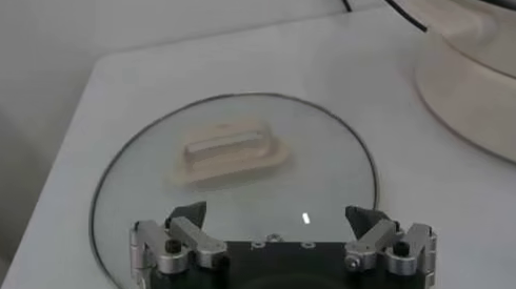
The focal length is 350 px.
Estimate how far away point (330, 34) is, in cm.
56.7
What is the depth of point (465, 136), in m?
0.347
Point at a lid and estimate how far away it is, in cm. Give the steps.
Pixel: (178, 174)
Endpoints: (90, 222), (363, 145)
Size in pixels = √((363 − 90)² + (222 − 145)²) = 284 px
Real size ≈ 27.9 cm
Depth = focal length × real size / size in pixels = 350 × 27.9 / 284 = 34.4 cm
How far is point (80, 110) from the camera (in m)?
0.475
